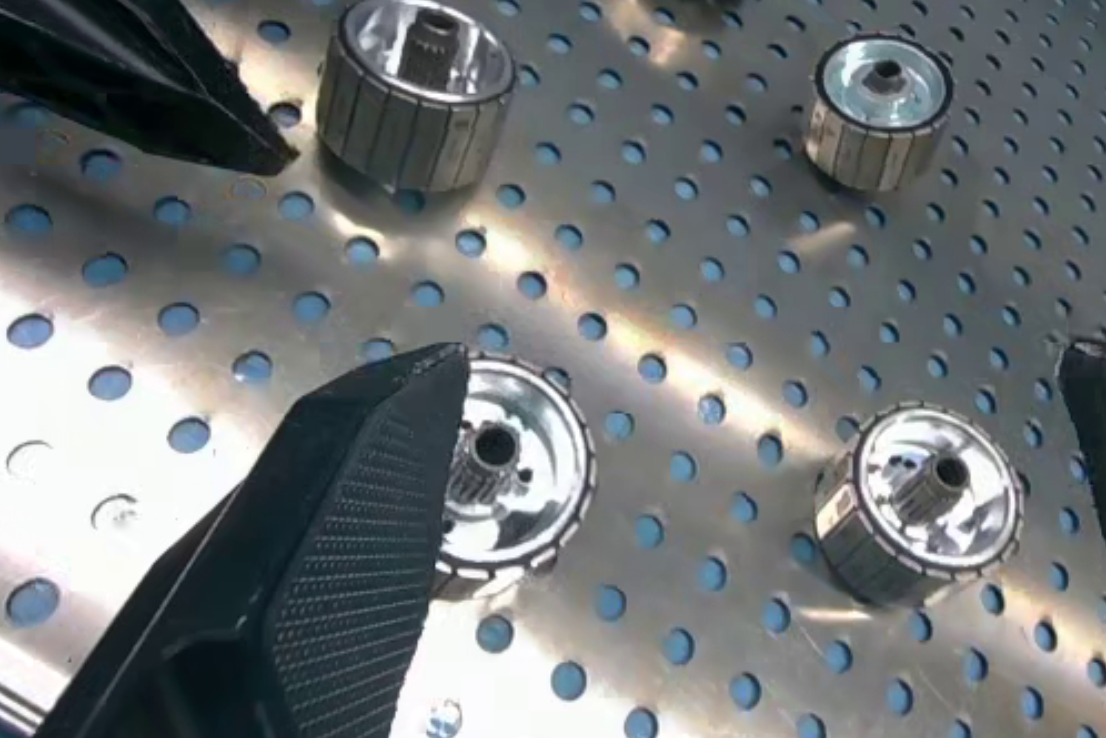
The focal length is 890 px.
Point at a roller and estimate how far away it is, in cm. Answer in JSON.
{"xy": [416, 90], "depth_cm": 17.3}
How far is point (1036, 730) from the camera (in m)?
0.200
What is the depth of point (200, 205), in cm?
17.7
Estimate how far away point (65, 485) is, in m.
0.145
